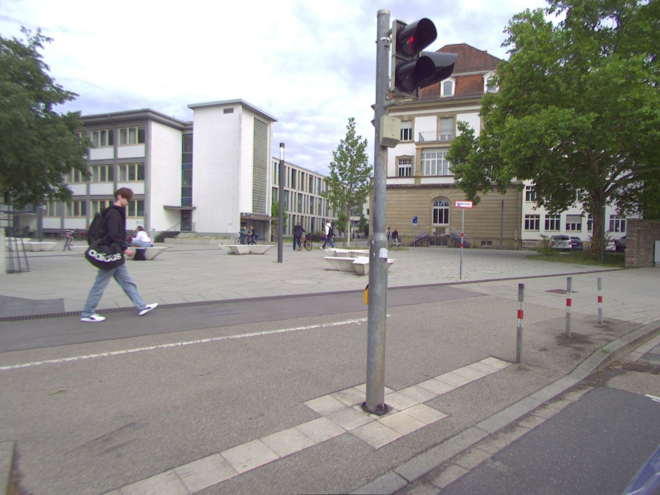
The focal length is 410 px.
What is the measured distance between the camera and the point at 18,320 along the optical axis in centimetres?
602

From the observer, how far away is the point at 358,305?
7.67m

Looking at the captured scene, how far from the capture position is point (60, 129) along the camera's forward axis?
1049 centimetres

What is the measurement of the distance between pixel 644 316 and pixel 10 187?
14.9 m

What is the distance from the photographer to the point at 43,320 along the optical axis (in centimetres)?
594

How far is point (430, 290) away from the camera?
9761 millimetres

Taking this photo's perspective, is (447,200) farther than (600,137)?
Yes

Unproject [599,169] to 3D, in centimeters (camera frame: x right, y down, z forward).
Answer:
(1636, -452, 2423)

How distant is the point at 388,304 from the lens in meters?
7.97

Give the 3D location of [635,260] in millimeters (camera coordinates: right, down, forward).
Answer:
(14588, 606, 19042)

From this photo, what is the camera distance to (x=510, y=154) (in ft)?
70.8

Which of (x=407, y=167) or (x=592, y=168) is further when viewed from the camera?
(x=407, y=167)

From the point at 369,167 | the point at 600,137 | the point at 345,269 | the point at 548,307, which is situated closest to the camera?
the point at 548,307

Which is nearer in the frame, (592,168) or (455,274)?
(455,274)

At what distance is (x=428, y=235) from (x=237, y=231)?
18.1 meters

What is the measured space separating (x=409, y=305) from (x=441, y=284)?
315cm

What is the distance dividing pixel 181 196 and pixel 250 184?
6984 millimetres

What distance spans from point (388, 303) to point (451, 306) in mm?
1231

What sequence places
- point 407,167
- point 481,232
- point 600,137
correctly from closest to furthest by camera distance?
point 600,137 < point 481,232 < point 407,167

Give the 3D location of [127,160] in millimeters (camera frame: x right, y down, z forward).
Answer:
(-18454, -7655, 37951)

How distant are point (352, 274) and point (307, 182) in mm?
65799

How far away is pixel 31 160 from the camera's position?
9711mm

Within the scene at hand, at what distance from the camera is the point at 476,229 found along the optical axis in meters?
38.5
